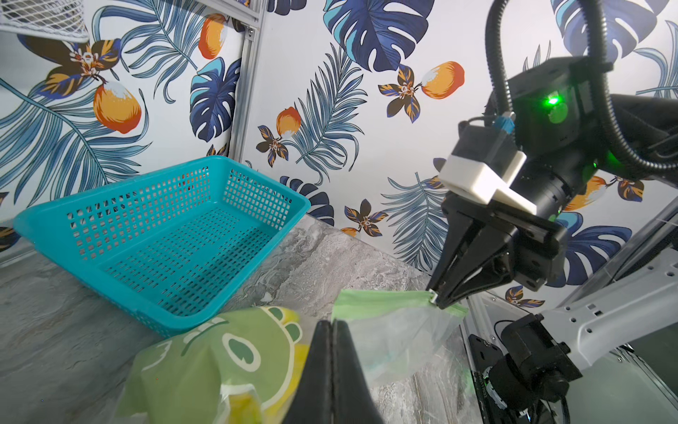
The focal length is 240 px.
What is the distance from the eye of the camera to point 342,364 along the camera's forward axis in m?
0.070

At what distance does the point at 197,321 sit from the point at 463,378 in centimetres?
45.9

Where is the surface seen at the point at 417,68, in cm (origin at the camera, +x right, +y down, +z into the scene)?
(19.7, -29.1, 55.8)

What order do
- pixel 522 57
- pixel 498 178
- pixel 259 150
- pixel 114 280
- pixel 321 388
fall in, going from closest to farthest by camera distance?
1. pixel 321 388
2. pixel 498 178
3. pixel 114 280
4. pixel 522 57
5. pixel 259 150

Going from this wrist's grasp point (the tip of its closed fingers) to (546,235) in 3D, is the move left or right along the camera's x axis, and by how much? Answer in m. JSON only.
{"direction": "right", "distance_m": 0.182}

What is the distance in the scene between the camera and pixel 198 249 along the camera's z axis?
453mm

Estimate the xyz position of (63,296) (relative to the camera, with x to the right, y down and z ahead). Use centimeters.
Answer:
(-36.1, 12.0, 31.5)

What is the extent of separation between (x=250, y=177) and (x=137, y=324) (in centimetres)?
32.4

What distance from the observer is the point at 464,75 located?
535 millimetres

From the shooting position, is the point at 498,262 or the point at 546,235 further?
the point at 498,262

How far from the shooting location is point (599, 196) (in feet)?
1.782

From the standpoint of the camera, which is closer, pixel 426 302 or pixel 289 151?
pixel 426 302

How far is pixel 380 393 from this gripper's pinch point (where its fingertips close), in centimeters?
35.3

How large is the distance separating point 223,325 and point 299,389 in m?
0.229

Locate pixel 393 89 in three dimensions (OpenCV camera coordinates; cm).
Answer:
(14.7, -25.7, 58.7)

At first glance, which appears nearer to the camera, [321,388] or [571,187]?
[321,388]

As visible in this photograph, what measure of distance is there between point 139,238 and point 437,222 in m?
0.681

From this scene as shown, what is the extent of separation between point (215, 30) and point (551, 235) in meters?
0.687

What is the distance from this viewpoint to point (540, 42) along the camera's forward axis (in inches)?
18.93

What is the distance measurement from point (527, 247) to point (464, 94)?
44.5cm

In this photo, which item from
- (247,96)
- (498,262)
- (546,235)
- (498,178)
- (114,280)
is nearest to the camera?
(498,178)

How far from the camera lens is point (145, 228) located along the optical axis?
426 mm

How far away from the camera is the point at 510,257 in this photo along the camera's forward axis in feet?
0.721

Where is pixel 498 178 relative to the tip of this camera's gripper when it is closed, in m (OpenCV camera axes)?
(0.121, -0.066, 0.079)

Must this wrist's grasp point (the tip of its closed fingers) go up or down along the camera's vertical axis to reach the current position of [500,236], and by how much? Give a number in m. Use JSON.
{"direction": "up", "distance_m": 0.020}

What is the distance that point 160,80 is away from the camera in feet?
1.520

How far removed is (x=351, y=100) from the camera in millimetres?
625
